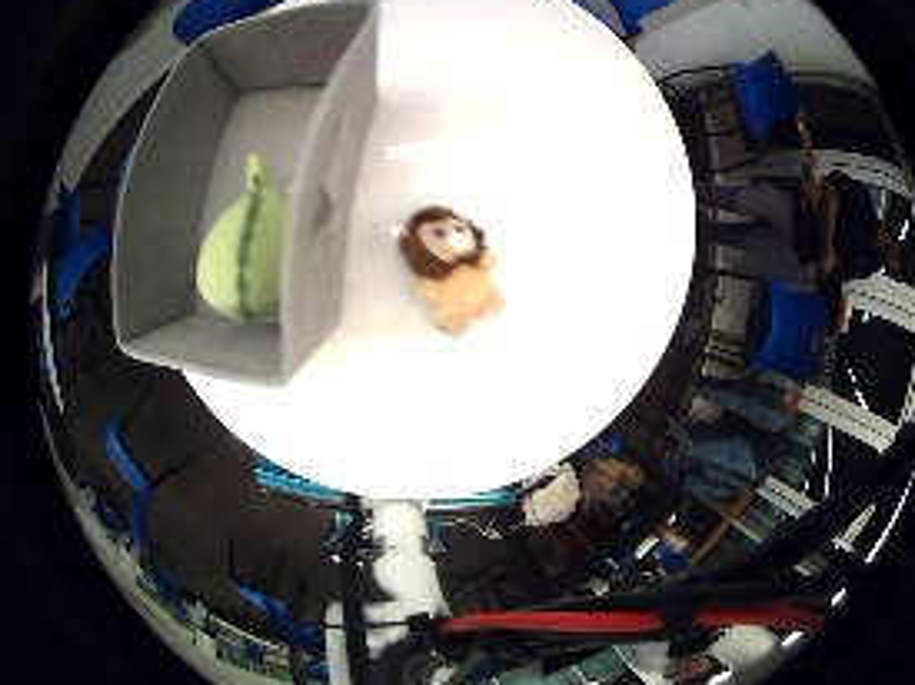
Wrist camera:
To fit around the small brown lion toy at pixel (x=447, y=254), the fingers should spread 79 mm.
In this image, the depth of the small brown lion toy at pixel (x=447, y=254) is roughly 249 mm.
